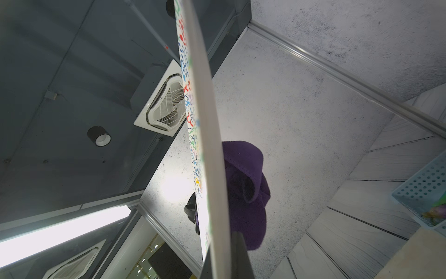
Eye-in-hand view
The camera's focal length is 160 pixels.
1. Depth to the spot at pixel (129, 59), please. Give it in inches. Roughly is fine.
67 inches
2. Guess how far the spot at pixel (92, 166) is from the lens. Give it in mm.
2023 millimeters
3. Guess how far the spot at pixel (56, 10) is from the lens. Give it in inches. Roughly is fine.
46 inches
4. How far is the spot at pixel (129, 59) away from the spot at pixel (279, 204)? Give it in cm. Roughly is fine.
197 centimeters
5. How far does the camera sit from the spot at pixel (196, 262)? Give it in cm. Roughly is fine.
69 centimeters
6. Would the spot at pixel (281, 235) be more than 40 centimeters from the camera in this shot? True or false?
true
